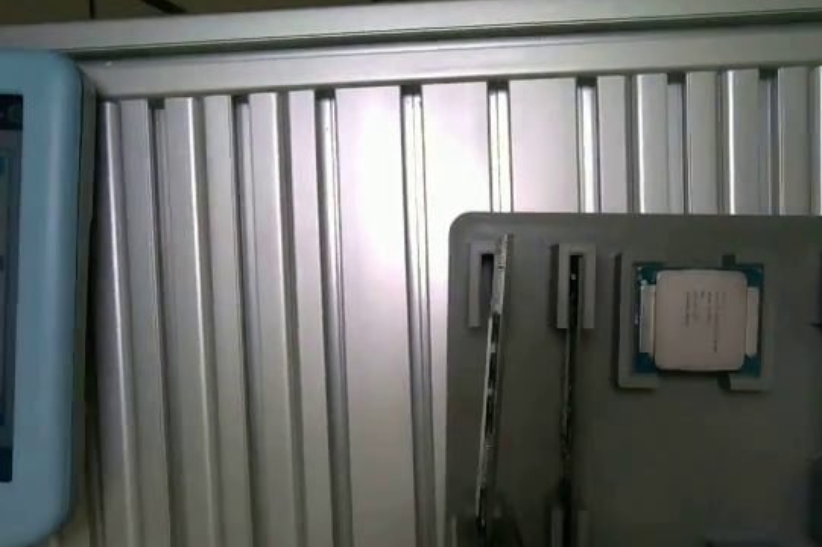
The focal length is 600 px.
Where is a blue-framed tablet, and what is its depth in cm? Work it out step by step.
Pixel: (20, 102)
Edges: (22, 52), (22, 546)
Span in the image = 546 - 52 = 494 px
True span ~ 20.8 cm
Distance from the camera = focal length * true span / span in the image = 600 * 20.8 / 494 = 25.3 cm
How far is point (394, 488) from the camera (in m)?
0.281
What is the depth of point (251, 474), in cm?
28.4
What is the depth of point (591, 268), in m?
0.242
